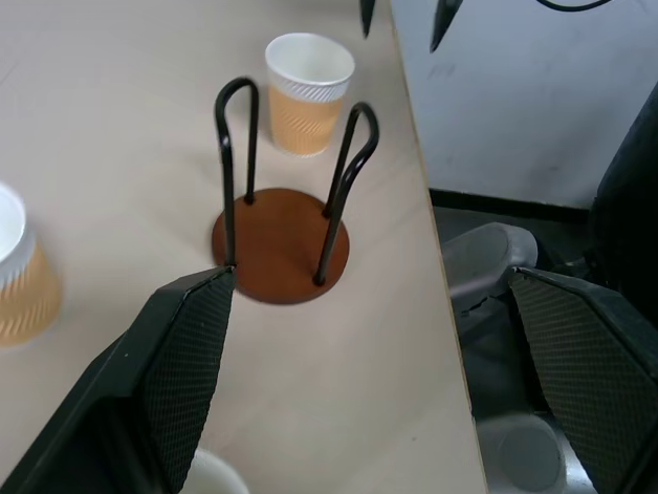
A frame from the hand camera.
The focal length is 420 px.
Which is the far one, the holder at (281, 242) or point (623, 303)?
The holder at (281, 242), by depth.
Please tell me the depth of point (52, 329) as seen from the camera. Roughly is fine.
Somewhere near 26 cm.
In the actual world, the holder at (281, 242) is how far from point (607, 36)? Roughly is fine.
~91 cm
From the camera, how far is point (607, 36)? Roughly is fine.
About 84 cm.
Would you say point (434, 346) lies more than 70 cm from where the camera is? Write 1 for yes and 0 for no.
0
